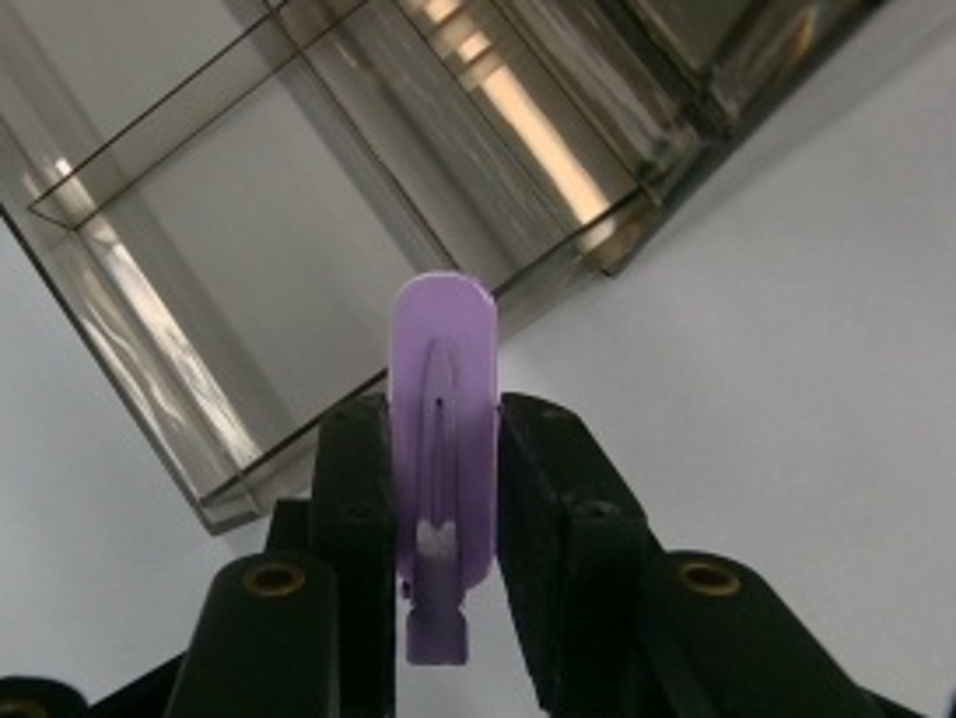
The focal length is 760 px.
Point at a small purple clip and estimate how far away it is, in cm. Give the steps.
Position in the image: (446, 418)
Endpoints: (438, 274), (450, 663)
Size in the image = √((450 − 438)² + (663 − 274)²) = 389 px
Actual size ≈ 4.5 cm
Depth = focal length × actual size / size in the image = 760 × 4.5 / 389 = 8.8 cm
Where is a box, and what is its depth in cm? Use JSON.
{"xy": [222, 260], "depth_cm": 16.9}
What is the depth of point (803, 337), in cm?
15.5
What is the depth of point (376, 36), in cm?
16.5
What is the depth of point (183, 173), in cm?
17.0
